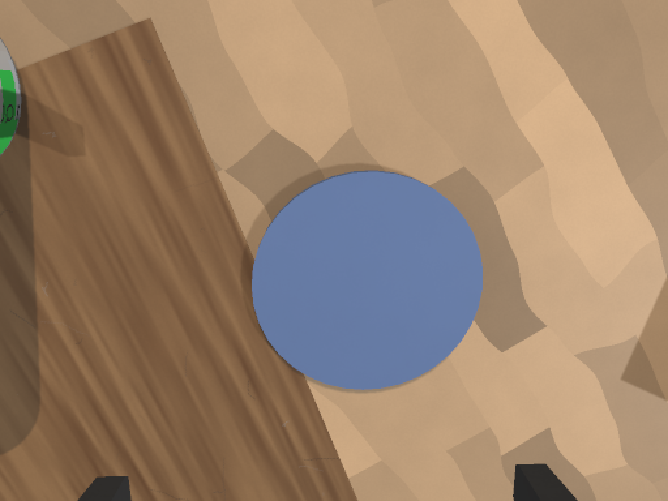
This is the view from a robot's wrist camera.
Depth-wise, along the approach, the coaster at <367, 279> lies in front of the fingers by ten centimetres.
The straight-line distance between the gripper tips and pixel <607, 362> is seventeen centimetres.
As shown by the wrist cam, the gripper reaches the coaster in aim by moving up.
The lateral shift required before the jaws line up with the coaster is two centimetres right.
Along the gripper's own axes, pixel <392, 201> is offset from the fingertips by three centimetres right, five centimetres up and ten centimetres forward.
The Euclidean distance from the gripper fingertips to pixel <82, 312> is fourteen centimetres.
